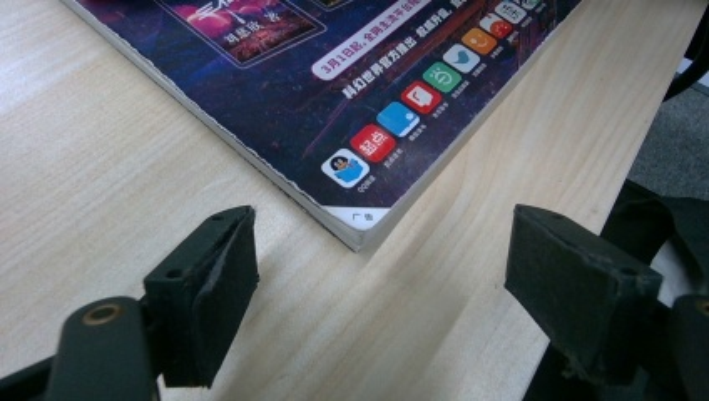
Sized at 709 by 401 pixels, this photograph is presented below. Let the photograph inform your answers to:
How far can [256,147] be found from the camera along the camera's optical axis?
121mm

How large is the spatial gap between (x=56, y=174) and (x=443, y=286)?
5.19 inches

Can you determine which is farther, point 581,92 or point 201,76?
point 581,92

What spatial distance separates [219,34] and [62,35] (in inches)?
2.47

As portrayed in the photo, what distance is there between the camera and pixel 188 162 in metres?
0.125

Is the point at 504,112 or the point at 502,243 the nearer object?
the point at 502,243

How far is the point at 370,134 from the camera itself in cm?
12.8

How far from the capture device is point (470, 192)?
5.21 inches

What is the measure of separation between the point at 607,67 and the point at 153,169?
0.656 ft

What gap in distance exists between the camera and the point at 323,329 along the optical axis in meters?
0.107

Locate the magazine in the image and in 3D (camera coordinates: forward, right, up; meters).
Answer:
(360,223), at (0.109, 0.002, -0.007)

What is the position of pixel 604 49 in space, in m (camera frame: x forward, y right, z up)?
(0.175, 0.121, 0.074)

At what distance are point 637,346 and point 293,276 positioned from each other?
0.279ft

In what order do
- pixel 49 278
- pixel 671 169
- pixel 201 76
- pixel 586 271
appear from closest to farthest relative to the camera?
pixel 586 271 < pixel 49 278 < pixel 201 76 < pixel 671 169

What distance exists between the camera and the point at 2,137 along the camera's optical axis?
121mm

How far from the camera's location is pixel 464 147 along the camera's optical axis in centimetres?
14.1

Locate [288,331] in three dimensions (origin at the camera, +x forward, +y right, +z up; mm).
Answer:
(106, -19, -38)

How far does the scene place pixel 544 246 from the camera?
8.1 cm
